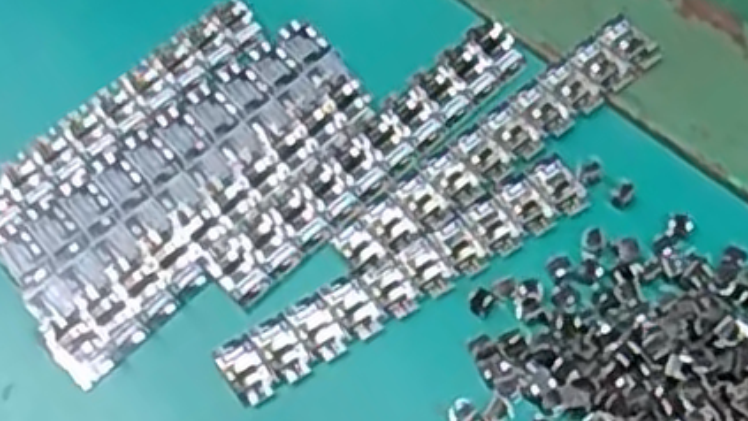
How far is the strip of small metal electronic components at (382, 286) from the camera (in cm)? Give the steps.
Endpoints: (228, 382), (576, 173)
True size ≈ 10.8 cm
Apparent size = √((576 - 228)² + (382 - 173)²) = 406 px
Focal length ≈ 1160 px
Distance from the camera = focal length · true size / apparent size = 1160 · 10.8 / 406 = 30.9 cm
